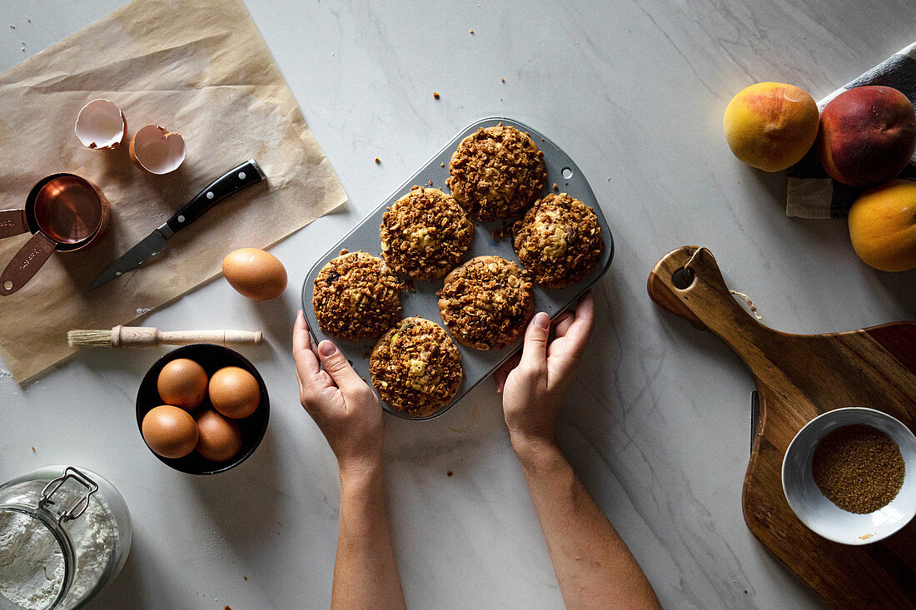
> Is the metal muffin tin's width under 10 cm? True or false?
False.
> Not the length, the width: how wide is the black ceramic bowl seen at (211,366)?
11.5 cm.
> Tell me if the baked muffin seen at (415,367) is wider than 4 cm. True or false?
True.
> Quick check: width of the peach seen at (770,125)?
8.1 cm.
> How distant is the metal muffin tin seen at (478,248) from the pastry brush seen at (158,336)?
30.0 cm.
